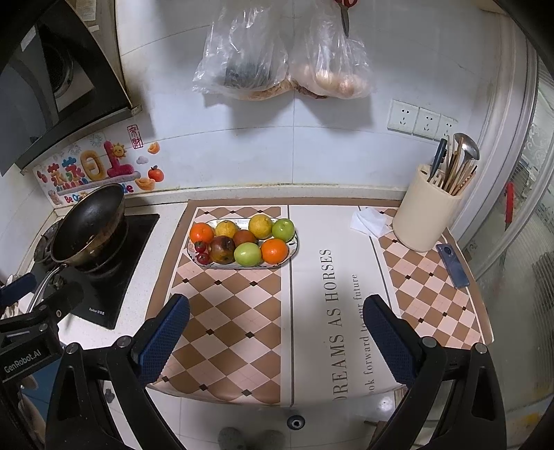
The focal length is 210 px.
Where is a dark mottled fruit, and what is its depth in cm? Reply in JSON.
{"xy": [222, 249], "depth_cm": 46.2}
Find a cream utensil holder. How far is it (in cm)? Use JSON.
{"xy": [424, 213], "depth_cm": 43.8}
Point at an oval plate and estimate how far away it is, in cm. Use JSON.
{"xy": [294, 249], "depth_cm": 51.0}
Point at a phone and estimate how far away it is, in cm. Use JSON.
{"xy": [452, 264], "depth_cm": 46.7}
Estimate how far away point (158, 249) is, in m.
0.548
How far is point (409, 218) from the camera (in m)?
0.488
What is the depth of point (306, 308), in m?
0.432
